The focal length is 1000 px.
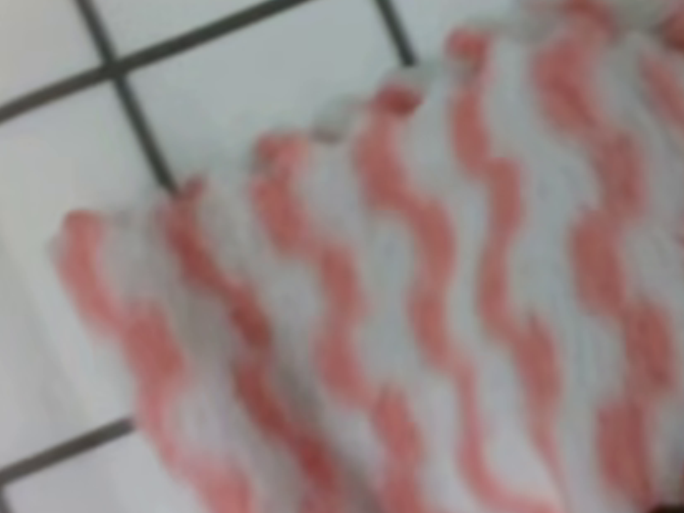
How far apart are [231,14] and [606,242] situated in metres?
0.061

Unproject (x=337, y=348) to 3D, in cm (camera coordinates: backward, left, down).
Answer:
(-13.8, 0.1, 1.3)

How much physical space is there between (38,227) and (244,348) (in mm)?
33

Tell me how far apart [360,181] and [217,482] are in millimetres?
46

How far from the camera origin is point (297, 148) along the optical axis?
0.140 metres

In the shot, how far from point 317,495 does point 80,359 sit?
0.124ft

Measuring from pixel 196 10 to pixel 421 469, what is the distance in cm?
7.1

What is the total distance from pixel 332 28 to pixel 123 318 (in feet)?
0.161

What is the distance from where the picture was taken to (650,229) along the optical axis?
0.457 feet

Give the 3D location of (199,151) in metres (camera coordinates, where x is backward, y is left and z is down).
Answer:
(-0.142, 0.020, -0.014)

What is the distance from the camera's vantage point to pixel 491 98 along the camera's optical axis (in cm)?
13.8

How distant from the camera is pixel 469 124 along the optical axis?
138mm

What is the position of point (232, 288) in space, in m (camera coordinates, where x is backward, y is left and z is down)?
(-0.139, 0.015, 0.004)

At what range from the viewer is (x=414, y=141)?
0.455 feet

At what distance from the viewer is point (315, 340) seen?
13.8 cm

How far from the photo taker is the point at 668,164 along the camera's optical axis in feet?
0.465

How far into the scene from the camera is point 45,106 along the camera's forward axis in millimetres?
144

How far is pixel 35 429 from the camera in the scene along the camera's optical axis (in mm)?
141
